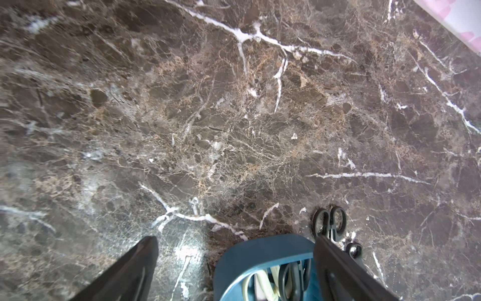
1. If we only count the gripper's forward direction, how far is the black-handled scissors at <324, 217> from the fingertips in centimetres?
Roughly 12.3cm.
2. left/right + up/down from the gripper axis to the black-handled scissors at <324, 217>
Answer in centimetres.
13.6cm right and 11.4cm down.
